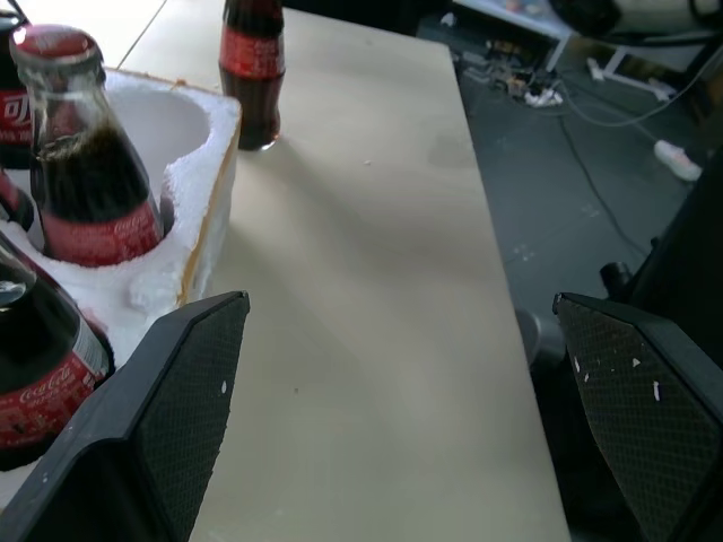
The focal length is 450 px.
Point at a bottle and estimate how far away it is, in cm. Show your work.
Location: (252, 67)
Endpoints: (221, 75), (284, 75)
Apparent size = 284 - 221 = 63 px
Physical size ≈ 5.0 cm
Depth = focal length * physical size / apparent size = 450 * 5.0 / 63 = 35.7 cm
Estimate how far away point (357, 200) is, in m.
0.399
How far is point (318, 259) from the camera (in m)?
0.345
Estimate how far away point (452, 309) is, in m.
0.346
